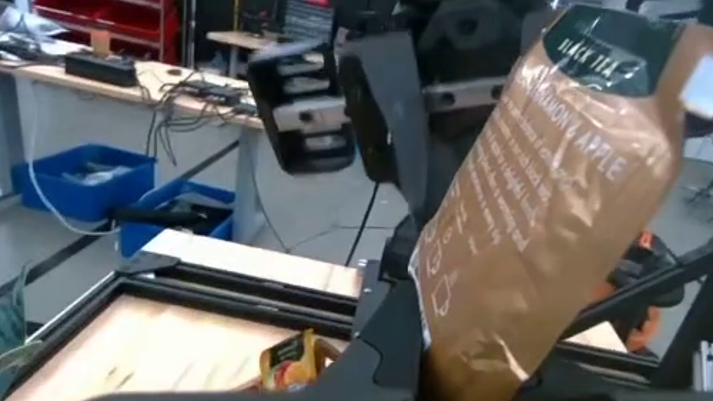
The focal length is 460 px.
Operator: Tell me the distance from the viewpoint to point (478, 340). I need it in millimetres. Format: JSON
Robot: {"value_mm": 67}
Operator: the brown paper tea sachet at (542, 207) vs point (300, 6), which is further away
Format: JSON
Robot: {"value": "point (300, 6)"}
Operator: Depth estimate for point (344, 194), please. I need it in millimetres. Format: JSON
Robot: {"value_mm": 3463}
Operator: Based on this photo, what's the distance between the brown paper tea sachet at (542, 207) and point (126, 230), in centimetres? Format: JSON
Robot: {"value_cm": 233.6}
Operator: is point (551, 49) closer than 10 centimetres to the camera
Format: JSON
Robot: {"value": true}
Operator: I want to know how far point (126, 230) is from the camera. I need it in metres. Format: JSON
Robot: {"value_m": 2.142}
